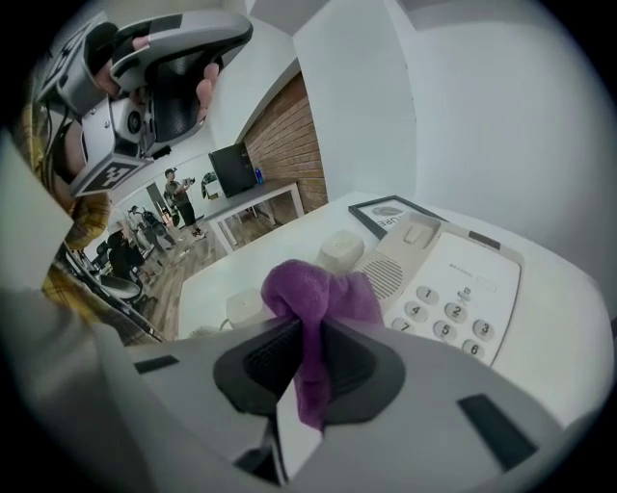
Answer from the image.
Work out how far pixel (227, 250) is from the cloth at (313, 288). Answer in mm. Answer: 1199 mm
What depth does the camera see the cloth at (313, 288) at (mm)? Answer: 103 mm
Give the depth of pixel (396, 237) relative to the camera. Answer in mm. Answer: 163 mm
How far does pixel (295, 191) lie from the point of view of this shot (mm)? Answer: 1255 mm
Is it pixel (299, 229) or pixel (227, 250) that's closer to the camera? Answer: Pixel (299, 229)
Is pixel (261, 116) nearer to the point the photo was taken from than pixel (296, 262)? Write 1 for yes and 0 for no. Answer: 0
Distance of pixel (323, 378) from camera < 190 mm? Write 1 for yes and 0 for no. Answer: 1
